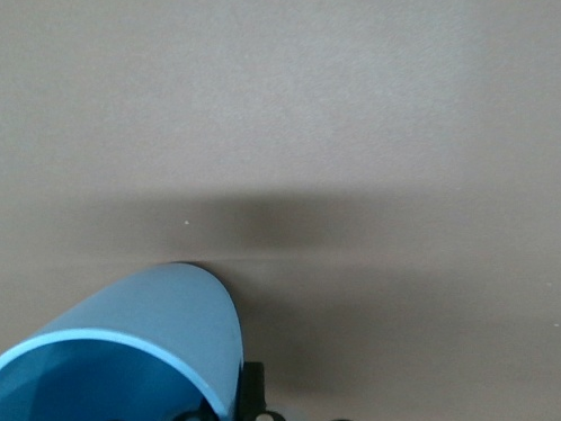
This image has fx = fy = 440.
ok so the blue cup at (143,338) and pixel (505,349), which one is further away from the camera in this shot Of the blue cup at (143,338) and pixel (505,349), the more remote from the camera is pixel (505,349).
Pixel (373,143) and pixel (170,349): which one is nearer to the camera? Of pixel (170,349) and pixel (373,143), the one nearer the lens is pixel (170,349).
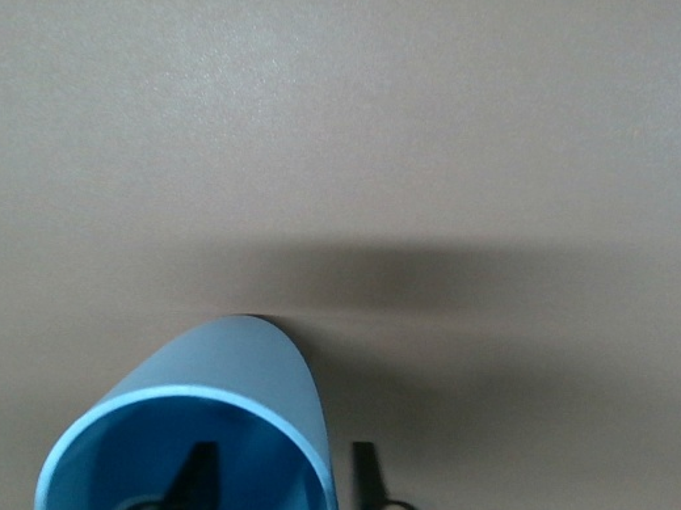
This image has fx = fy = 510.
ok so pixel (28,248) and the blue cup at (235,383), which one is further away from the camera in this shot Of pixel (28,248) and the blue cup at (235,383), the more remote from the camera is pixel (28,248).
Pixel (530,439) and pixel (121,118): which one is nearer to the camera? Of pixel (121,118) and pixel (530,439), the one nearer the lens is pixel (121,118).
